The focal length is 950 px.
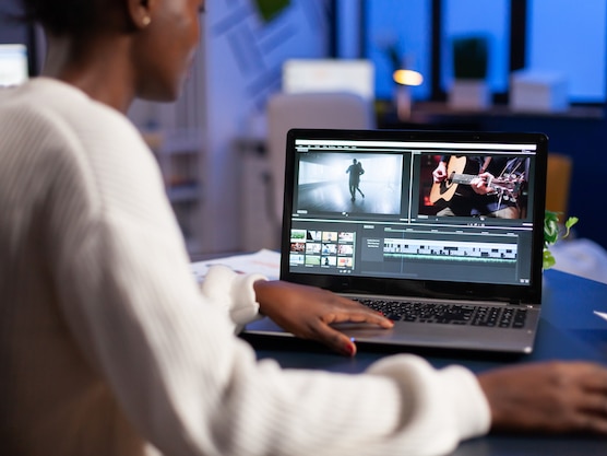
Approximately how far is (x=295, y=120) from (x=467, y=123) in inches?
39.3

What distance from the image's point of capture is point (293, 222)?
5.03 ft

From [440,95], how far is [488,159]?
416 centimetres

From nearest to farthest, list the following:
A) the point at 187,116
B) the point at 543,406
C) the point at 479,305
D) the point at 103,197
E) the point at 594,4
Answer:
the point at 103,197 → the point at 543,406 → the point at 479,305 → the point at 594,4 → the point at 187,116

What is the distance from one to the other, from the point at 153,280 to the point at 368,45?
5.49m

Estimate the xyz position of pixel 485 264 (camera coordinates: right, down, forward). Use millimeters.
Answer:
(282, 56, 1467)

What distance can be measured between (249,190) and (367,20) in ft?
4.69

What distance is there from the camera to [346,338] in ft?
4.05

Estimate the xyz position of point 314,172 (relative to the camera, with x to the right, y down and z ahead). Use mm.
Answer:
(19, -90, 1538)

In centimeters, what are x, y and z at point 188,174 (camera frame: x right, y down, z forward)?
(-66, -31, 546)

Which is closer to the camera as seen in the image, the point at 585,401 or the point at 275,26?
the point at 585,401

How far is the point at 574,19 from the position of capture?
4585 millimetres

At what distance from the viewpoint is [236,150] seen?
18.2 ft

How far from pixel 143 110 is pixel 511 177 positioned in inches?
157

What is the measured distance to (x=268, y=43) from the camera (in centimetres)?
576

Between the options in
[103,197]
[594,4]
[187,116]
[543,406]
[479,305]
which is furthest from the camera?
[187,116]

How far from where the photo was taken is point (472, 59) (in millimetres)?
4954

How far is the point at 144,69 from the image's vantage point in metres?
0.86

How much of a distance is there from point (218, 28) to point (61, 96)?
15.5ft

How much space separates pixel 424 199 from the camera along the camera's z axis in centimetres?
148

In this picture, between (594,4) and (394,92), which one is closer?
(594,4)

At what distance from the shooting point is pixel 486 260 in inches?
57.7
